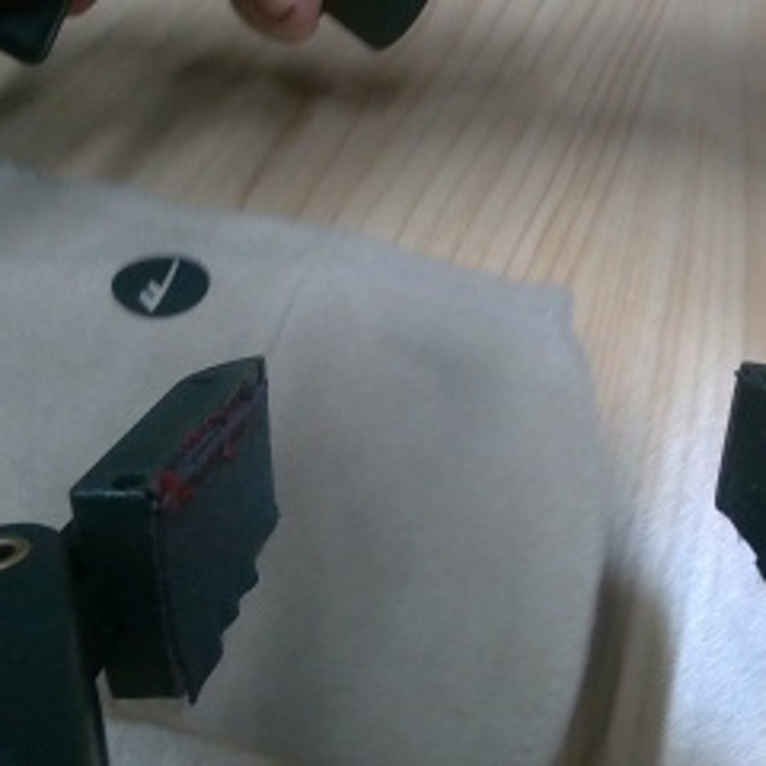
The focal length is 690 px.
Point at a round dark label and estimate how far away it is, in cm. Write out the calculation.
Pixel: (157, 285)
Edges: (113, 287), (205, 287)
Span in the image = 205 − 113 = 92 px
Real span ≈ 1.7 cm
Distance from the camera = focal length × real span / span in the image = 690 × 1.7 / 92 = 12.8 cm
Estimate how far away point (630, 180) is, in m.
0.170
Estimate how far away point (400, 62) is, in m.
0.193
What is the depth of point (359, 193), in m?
0.166
